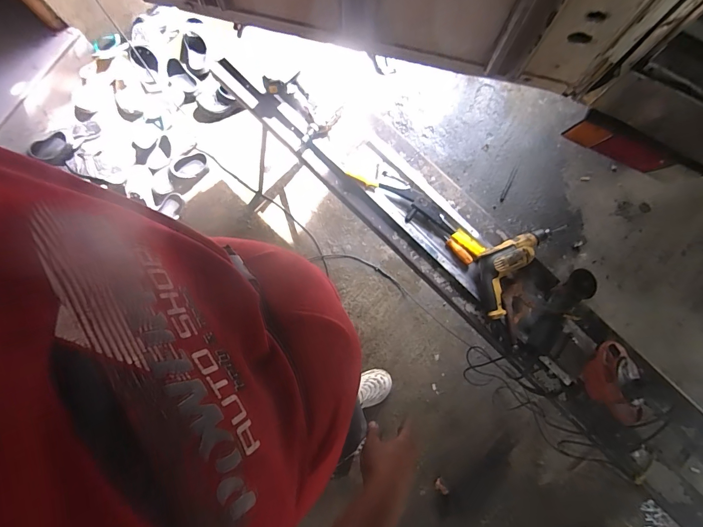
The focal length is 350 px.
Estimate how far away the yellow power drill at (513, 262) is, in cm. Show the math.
Endpoints: (562, 226), (497, 319)
Physical size: about 31.9 cm
Size in the image = sqrt((562 - 497)^2 + (319 - 226)^2) = 113 px
Depth = focal length * physical size / size in the image = 350 * 31.9 / 113 = 98.8 cm
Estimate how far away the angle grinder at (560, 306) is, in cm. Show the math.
Endpoints: (589, 270), (527, 348)
Physical size: about 26.9 cm
Size in the image = sqrt((589 - 527)^2 + (348 - 270)^2) = 100 px
Depth = focal length * physical size / size in the image = 350 * 26.9 / 100 = 94.2 cm
